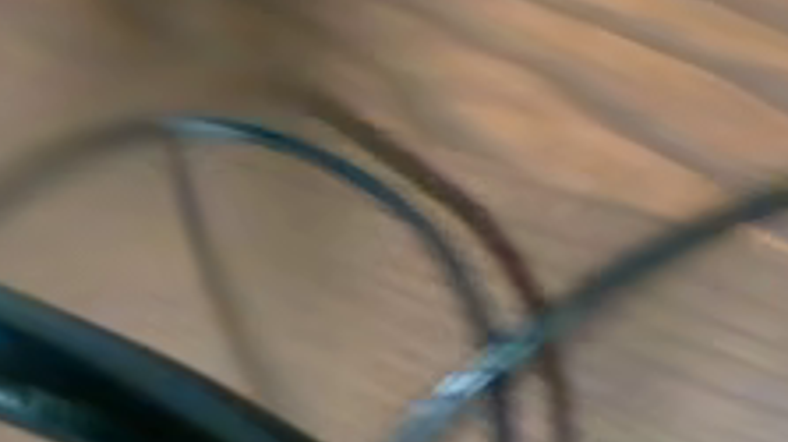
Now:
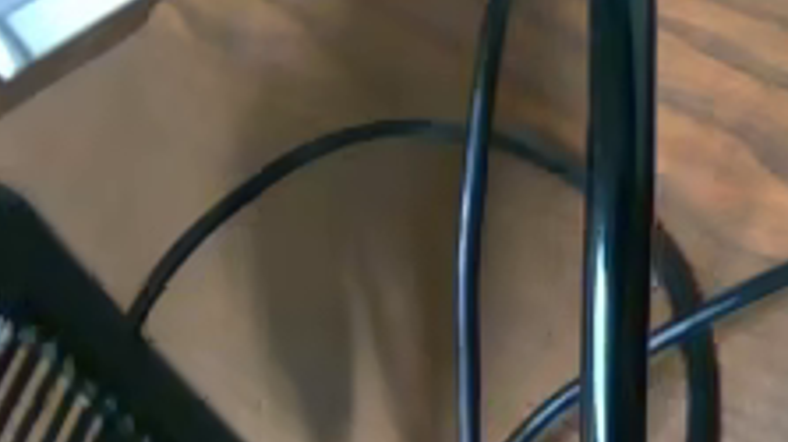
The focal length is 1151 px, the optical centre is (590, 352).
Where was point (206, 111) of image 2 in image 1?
out of view
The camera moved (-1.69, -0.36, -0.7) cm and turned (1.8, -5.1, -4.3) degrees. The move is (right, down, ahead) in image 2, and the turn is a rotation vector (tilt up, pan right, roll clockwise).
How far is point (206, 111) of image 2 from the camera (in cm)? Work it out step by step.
Match in image 1: out of view, so can't triangulate
Estimated depth ~ 34.3 cm
